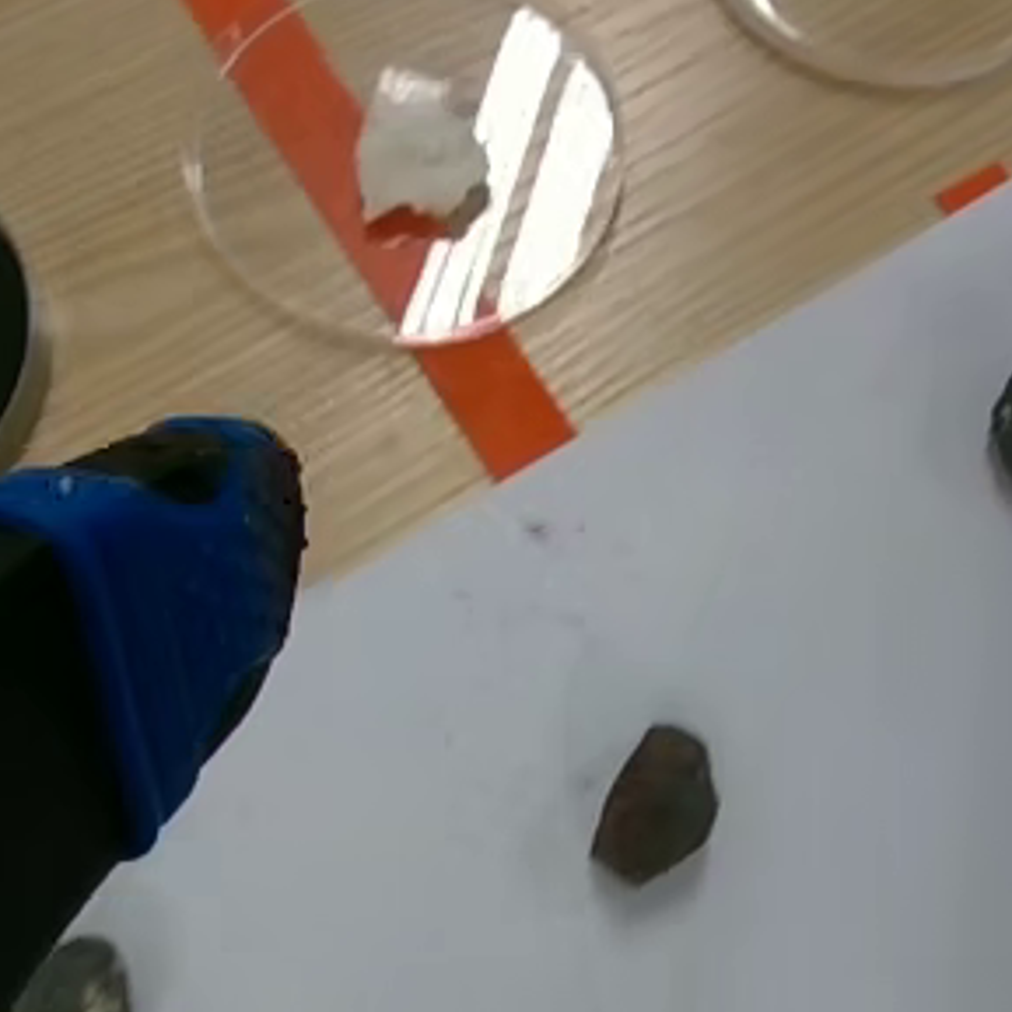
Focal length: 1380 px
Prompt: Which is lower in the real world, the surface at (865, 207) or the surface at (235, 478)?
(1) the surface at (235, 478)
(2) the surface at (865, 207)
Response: (2)

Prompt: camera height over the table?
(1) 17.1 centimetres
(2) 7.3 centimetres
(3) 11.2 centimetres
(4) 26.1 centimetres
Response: (4)

